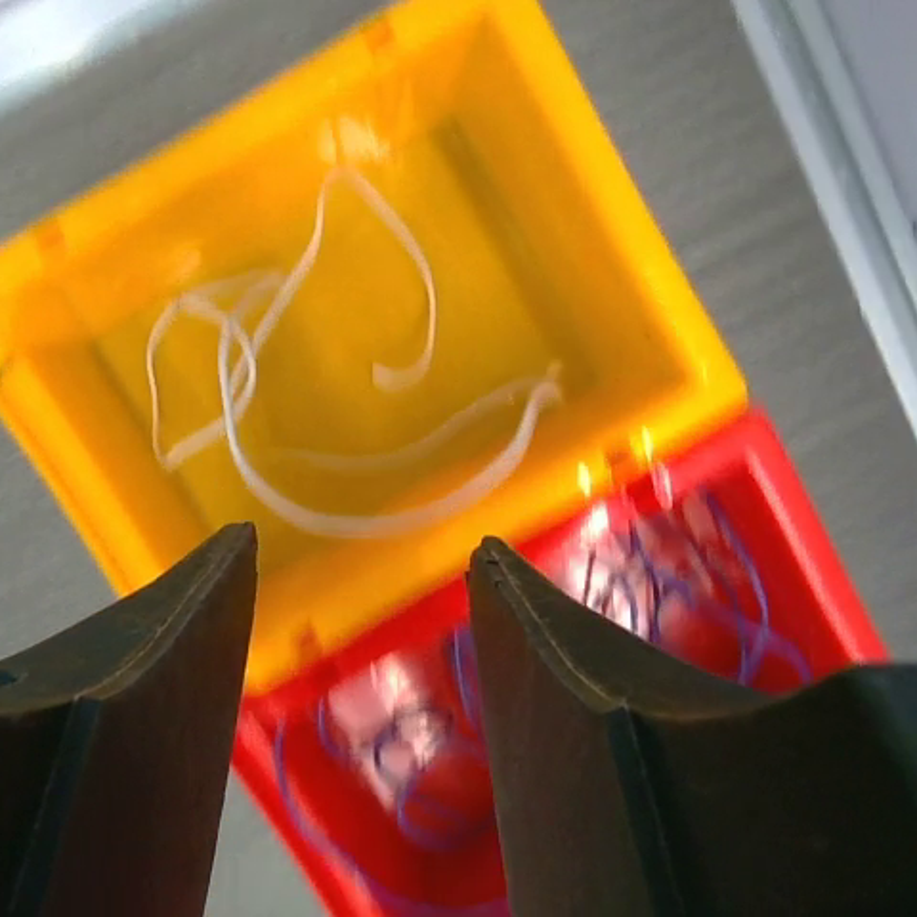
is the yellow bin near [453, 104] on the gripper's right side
yes
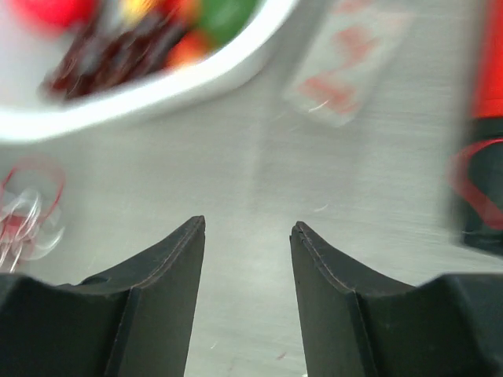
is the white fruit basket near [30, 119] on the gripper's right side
no
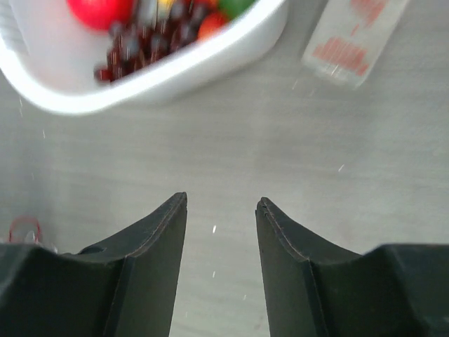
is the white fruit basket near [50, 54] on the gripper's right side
no
